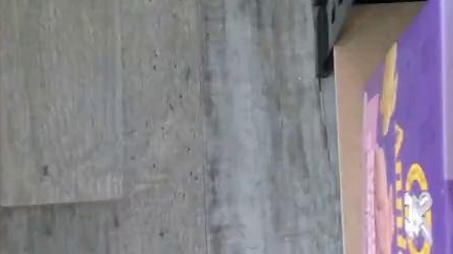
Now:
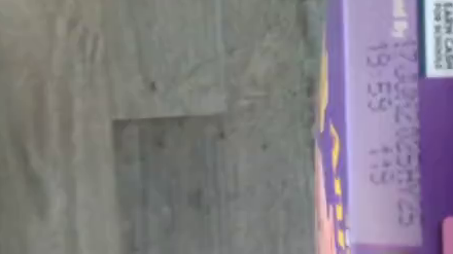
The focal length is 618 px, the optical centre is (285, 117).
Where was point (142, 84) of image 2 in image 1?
[34, 168]
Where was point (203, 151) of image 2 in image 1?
[95, 240]
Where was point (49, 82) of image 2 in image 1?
out of view
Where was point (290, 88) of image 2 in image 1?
[192, 172]
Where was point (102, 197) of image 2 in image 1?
out of view
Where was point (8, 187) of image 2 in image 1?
out of view
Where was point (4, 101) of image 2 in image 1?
out of view
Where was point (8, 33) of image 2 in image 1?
out of view
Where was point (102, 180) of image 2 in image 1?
out of view
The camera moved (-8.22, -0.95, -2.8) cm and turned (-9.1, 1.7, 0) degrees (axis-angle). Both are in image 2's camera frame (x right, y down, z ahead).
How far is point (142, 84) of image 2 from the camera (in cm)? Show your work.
Match in image 1: (34, 168)
Lens distortion: small
Without the rotation = (34, 168) rotated by (9.1, -1.7, 0) degrees = (12, 70)
Parallax in x = 12 − 142 = -130 px
Pixels from centre = 12 − 285 = -273 px
Depth = (focal length × move right − pixels from centre × move ahead) / parallax = (618 × (-8.22) − (-273) × (-2.8)) / (-130) = (-5079.96 − 764.4) / (-130) = -5844.36 / (-130) = 45.0 cm
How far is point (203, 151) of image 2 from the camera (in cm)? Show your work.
Match in image 1: (95, 240)
Lens distortion: small
Without the rotation = (95, 240) rotated by (9.1, -1.7, 0) degrees = (78, 141)
Parallax in x = 78 − 203 = -125 px
Pixels from centre = 78 − 285 = -207 px
Depth = (focal length × move right − pixels from centre × move ahead) / parallax = (618 × (-8.22) − (-207) × (-2.8)) / (-125) = (-5079.96 − 579.6) / (-125) = -5659.56 / (-125) = 45.3 cm
